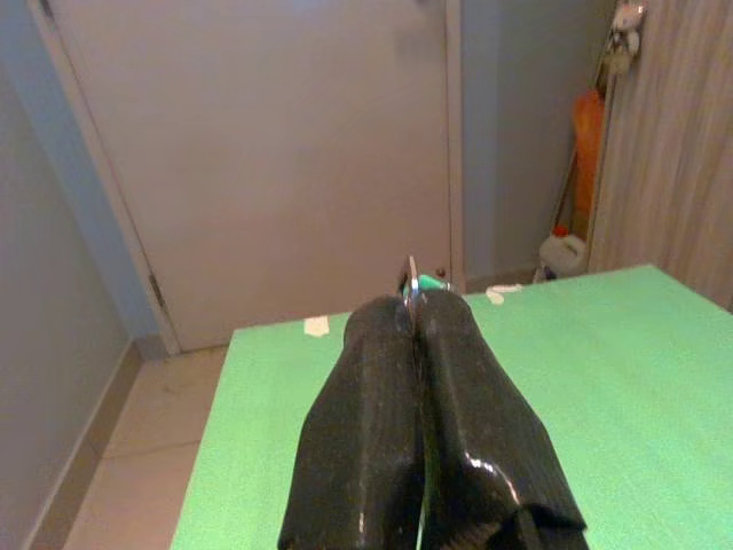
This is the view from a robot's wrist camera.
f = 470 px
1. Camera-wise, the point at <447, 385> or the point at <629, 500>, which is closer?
The point at <447, 385>.
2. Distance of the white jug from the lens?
115.1 cm.
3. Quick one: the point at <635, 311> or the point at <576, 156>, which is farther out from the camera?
The point at <576, 156>.
